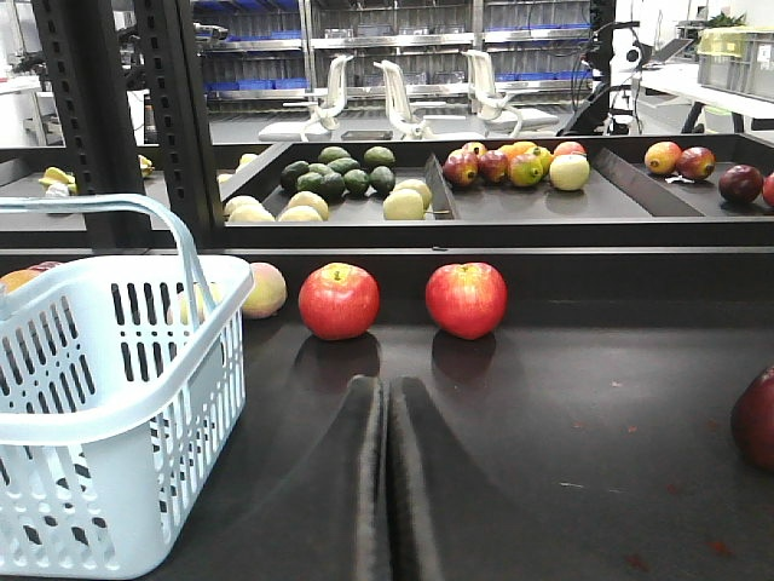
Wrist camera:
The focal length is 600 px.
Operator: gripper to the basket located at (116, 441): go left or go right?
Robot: left
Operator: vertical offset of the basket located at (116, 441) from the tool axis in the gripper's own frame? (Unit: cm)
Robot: down by 15.3 centimetres
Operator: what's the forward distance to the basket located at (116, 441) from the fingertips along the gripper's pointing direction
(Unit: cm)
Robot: roughly 20.2 centimetres
